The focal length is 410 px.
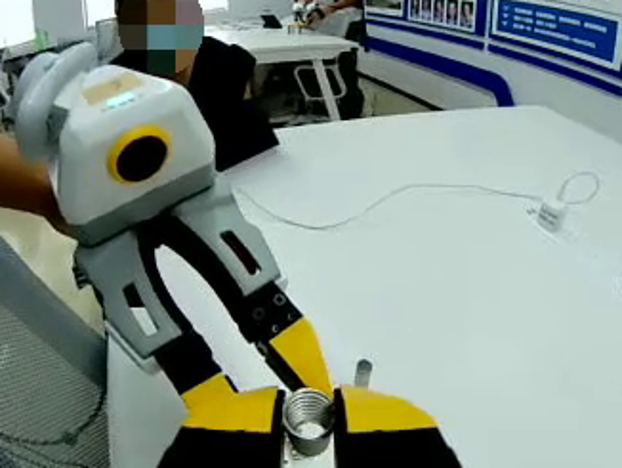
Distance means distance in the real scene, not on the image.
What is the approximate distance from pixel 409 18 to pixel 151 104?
3991mm

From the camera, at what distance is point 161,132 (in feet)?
0.479

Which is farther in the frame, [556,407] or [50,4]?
[50,4]

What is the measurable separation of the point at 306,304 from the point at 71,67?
0.324 m

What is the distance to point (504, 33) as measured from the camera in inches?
93.93

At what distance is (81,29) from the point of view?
3.547m

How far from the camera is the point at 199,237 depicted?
0.183 meters

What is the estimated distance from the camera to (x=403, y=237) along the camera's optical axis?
51.2 centimetres

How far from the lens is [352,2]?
239.8cm

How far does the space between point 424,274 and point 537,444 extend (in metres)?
0.237

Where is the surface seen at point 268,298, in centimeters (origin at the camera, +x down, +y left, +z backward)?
(2.9, 1.9, -17.7)

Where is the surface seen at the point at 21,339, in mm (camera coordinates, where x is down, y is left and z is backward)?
(97, 249, -276)

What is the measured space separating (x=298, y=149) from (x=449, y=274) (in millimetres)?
421

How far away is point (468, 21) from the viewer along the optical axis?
2.699 meters

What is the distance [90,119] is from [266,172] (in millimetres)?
554

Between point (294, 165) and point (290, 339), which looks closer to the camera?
point (290, 339)

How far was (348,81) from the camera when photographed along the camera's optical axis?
2614 mm

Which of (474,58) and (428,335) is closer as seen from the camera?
(428,335)

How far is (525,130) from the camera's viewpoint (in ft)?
2.892

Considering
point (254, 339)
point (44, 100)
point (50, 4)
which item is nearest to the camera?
point (44, 100)

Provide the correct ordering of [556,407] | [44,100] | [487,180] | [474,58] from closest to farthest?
[44,100] → [556,407] → [487,180] → [474,58]

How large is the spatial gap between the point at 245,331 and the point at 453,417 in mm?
219

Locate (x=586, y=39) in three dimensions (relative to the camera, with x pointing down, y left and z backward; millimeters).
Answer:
(-1100, -1625, -1748)
